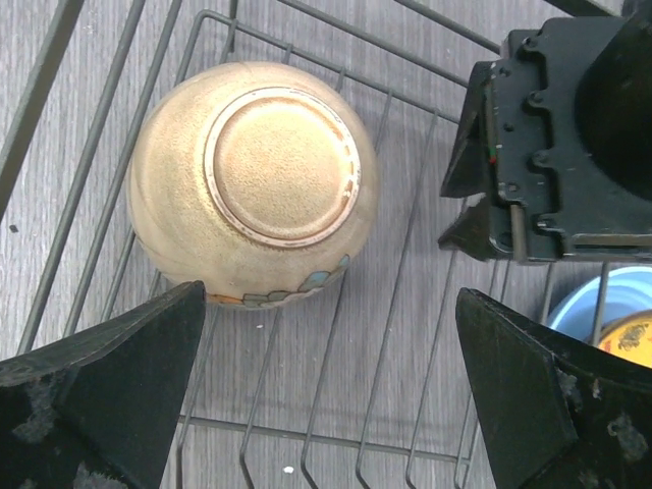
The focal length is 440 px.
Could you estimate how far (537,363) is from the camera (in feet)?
0.291

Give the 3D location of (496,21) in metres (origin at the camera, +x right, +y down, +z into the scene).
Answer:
(0.118, -0.154, 0.300)

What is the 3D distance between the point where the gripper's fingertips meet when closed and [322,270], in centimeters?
2.4

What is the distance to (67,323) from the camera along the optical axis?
0.691 ft

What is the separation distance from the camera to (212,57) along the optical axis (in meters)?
0.239

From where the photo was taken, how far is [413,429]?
0.872 feet

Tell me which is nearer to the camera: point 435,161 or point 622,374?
point 622,374

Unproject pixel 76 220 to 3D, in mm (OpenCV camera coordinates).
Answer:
(-121, -12, 215)

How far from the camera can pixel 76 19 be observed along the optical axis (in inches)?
8.63

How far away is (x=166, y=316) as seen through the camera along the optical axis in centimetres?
12.0

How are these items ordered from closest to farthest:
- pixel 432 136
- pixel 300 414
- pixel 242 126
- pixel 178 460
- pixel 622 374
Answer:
pixel 622 374 → pixel 242 126 → pixel 178 460 → pixel 300 414 → pixel 432 136

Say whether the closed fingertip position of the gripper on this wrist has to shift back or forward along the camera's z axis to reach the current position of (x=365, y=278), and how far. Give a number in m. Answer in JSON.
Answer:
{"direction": "forward", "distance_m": 0.111}

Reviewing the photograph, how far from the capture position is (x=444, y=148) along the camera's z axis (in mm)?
282

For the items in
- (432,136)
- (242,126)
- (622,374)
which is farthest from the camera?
(432,136)

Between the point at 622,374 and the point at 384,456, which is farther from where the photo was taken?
the point at 384,456

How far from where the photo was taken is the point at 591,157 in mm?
130

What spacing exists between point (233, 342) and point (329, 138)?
126 mm

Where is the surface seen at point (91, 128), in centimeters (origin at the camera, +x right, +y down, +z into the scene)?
(-11.6, -5.7, 21.9)

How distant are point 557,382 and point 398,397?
0.195 meters

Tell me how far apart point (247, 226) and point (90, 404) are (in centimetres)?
8.1

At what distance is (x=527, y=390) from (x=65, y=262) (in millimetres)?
207

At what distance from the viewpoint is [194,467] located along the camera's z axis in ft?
0.740

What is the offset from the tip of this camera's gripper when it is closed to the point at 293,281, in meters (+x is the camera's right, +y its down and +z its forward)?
(-0.012, -0.003, 0.019)

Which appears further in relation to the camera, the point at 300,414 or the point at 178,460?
the point at 300,414

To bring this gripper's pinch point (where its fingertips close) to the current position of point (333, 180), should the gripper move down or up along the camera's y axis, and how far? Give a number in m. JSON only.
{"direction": "up", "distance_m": 0.041}

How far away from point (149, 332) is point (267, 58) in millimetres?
190
